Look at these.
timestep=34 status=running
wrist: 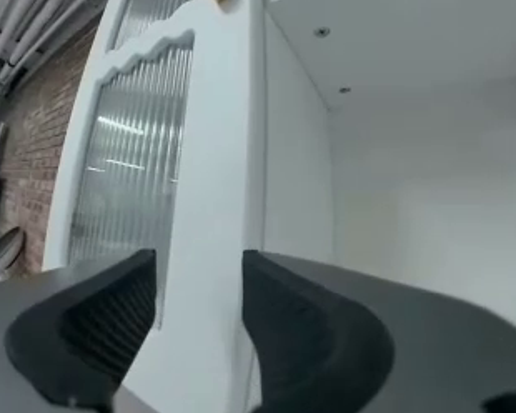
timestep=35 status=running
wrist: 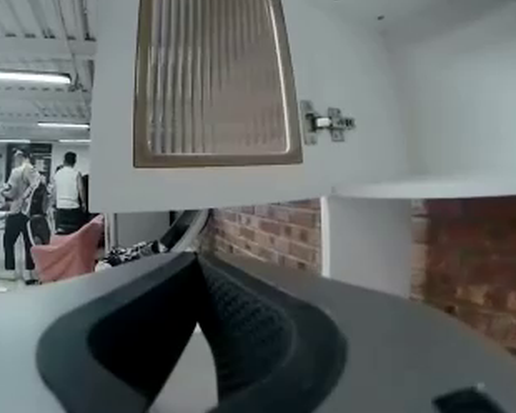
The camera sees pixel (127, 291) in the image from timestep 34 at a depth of 3.3 inches.
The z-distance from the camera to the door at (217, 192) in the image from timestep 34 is 5.7 inches.
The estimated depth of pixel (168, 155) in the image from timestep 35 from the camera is 9.9 inches.
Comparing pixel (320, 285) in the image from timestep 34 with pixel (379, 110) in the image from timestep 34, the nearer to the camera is pixel (320, 285) in the image from timestep 34.
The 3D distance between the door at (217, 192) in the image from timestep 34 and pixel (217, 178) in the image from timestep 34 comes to 0.3 inches.
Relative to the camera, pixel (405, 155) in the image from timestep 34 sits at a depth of 12.7 inches.
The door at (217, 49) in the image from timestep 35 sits 10.4 inches from the camera.
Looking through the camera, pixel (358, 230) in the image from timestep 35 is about 16.0 inches away.
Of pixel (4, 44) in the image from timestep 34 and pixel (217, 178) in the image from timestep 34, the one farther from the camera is pixel (4, 44) in the image from timestep 34.
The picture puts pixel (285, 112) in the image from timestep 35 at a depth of 12.5 inches.
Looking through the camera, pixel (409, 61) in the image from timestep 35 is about 16.5 inches away.
